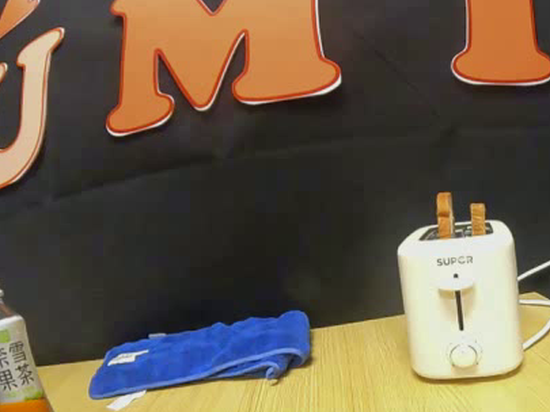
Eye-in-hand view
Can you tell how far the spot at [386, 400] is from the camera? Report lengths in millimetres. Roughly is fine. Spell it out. three hundred eighty-seven millimetres
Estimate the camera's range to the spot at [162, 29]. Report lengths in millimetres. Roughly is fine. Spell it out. six hundred sixty-nine millimetres
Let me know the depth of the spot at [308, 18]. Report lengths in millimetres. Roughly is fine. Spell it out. six hundred thirty millimetres
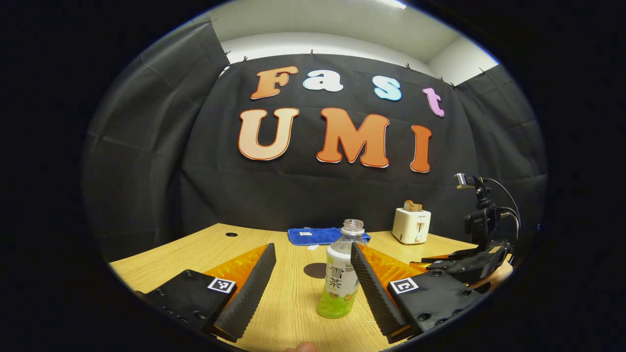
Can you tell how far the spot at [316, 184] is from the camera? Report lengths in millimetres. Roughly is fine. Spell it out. six hundred twenty-six millimetres
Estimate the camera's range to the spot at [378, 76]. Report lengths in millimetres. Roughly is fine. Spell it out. six hundred sixty-four millimetres
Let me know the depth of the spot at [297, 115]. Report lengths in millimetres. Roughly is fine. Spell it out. six hundred forty-five millimetres
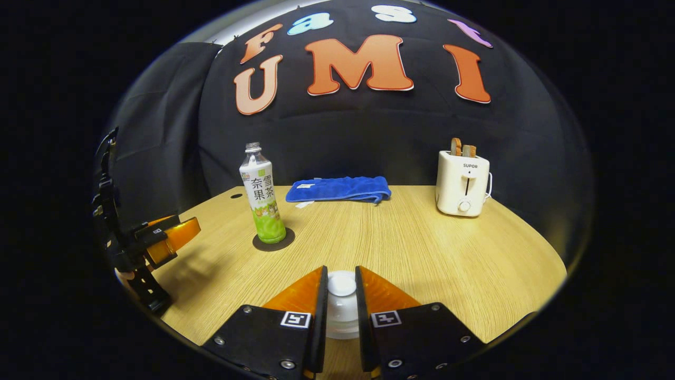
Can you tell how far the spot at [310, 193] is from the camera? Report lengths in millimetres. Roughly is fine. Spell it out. five hundred sixty-two millimetres
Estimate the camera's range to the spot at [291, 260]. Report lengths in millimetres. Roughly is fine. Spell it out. two hundred fifty-five millimetres
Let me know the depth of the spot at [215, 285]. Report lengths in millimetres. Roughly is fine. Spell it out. one hundred seventy-eight millimetres
